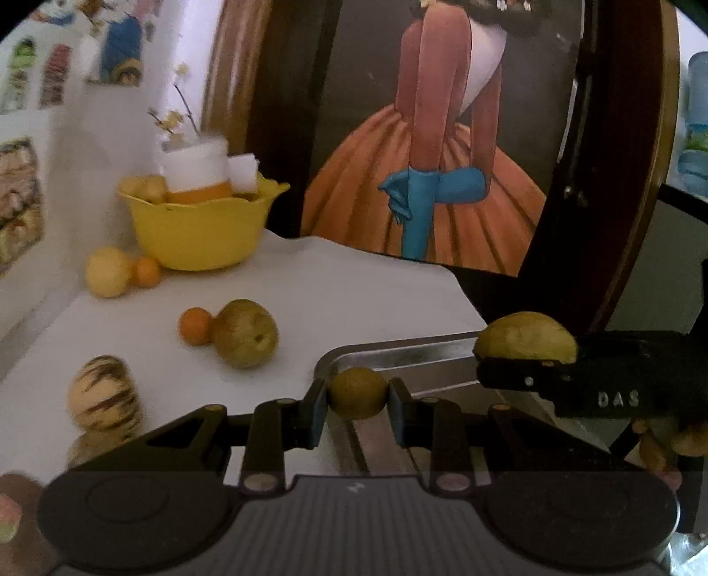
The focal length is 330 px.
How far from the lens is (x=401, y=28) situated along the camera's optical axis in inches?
19.84

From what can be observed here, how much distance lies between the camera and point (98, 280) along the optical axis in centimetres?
25.9

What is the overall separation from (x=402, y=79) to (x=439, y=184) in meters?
0.26

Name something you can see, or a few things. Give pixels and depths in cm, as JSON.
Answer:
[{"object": "white table", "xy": [354, 283], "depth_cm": 41.3}, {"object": "striped melon", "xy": [105, 398], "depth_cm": 14.2}, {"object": "small round brown-green fruit", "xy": [357, 392], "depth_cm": 13.8}, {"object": "yellow fruit", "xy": [107, 271], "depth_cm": 26.3}, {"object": "green pear", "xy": [246, 339], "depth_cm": 22.3}, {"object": "metal tray", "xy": [398, 352], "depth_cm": 28.4}]

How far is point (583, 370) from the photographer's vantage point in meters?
0.13

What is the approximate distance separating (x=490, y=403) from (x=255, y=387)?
7.54 inches

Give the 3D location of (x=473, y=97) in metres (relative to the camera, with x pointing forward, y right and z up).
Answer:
(0.593, 0.259, 0.468)

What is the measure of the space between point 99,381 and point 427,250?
2.409ft

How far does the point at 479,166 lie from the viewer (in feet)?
2.23

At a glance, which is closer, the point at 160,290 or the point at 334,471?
the point at 334,471

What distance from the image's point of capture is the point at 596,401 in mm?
115

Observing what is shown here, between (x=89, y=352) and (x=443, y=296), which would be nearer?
(x=89, y=352)

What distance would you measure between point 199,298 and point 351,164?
47.9 centimetres

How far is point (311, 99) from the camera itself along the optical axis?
57.8 cm

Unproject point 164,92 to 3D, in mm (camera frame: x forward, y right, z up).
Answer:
(330, -272, 303)

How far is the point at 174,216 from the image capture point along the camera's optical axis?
0.29 meters

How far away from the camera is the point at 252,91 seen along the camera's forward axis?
0.40 metres

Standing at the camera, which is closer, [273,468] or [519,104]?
[273,468]
